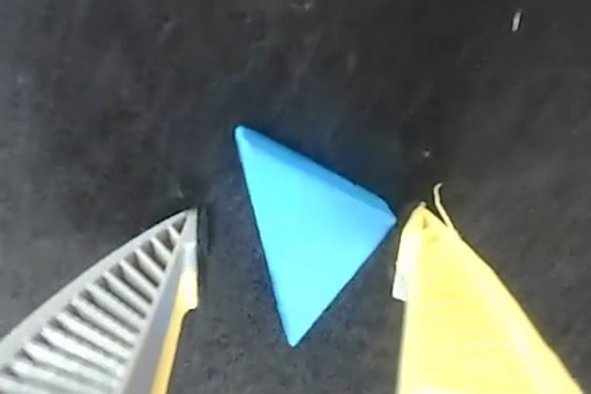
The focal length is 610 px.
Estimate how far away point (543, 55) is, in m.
0.115
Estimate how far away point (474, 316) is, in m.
0.096
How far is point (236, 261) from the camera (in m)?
0.134
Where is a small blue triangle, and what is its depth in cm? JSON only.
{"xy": [321, 224], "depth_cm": 12.4}
